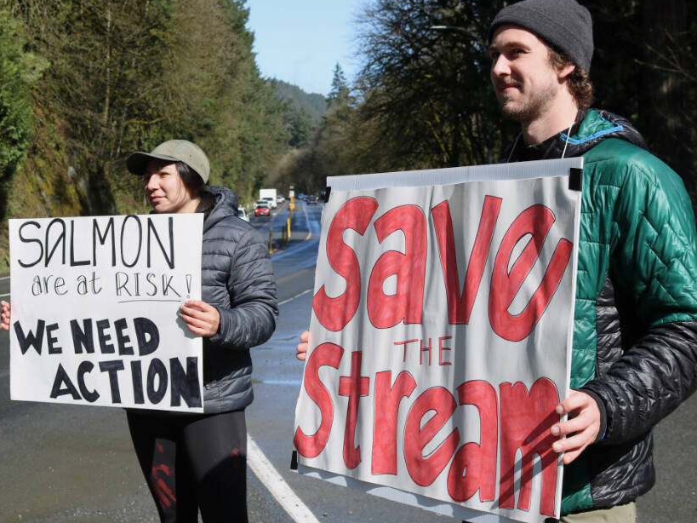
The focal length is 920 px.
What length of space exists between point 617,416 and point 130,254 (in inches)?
79.1

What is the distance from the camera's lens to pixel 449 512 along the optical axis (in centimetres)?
227

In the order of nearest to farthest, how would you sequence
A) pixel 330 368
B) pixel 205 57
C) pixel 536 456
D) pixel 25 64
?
pixel 536 456 < pixel 330 368 < pixel 25 64 < pixel 205 57

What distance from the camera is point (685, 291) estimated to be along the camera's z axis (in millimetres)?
2084

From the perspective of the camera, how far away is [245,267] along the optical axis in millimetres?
3547

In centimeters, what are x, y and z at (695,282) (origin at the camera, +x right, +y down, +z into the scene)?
(76, 5, 209)

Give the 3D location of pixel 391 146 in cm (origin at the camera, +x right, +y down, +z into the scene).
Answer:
(214, -579, 4668)

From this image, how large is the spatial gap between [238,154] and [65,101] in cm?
3368

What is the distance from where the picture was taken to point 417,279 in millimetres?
2415

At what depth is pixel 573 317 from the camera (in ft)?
6.88

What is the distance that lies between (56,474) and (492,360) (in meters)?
4.81

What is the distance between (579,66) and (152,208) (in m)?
1.91

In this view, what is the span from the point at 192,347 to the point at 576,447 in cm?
165

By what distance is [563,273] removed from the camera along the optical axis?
6.92 ft

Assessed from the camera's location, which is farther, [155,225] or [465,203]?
[155,225]

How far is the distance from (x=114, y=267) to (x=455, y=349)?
1652mm

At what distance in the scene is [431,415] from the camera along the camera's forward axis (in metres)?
2.34

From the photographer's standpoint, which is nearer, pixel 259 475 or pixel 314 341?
pixel 314 341

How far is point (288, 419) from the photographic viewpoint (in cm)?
805

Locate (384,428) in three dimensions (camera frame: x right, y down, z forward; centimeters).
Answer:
(9, 43, 240)

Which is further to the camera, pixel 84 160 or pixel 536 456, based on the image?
pixel 84 160

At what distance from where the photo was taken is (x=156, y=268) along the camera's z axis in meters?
3.37

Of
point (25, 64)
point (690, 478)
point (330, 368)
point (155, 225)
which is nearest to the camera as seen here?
point (330, 368)
